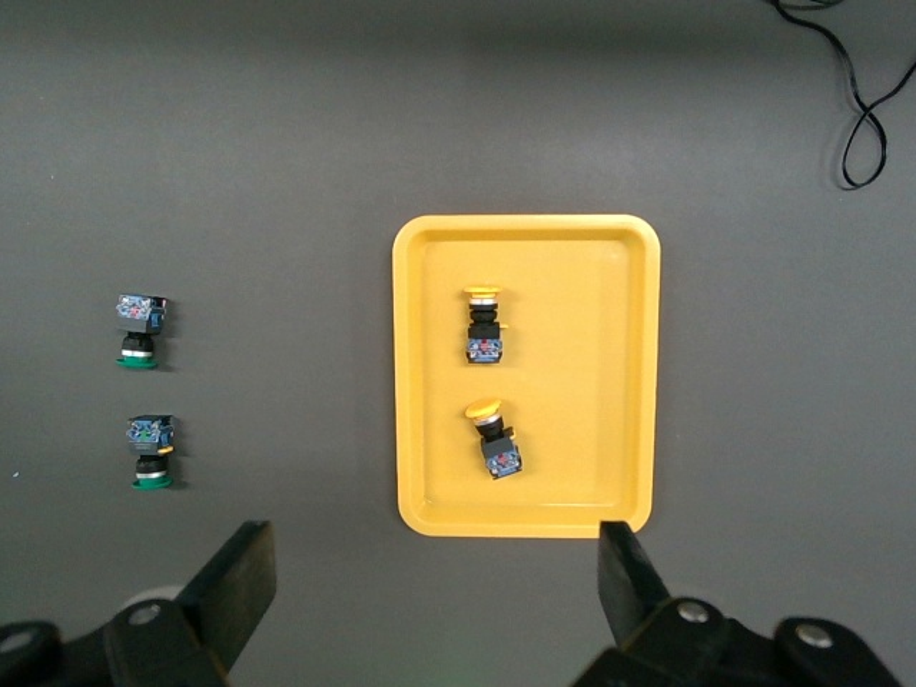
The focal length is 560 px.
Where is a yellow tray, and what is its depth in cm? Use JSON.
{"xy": [577, 275], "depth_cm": 57.4}
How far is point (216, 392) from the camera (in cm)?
61.2
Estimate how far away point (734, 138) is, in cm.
55.0
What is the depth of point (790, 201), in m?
0.554
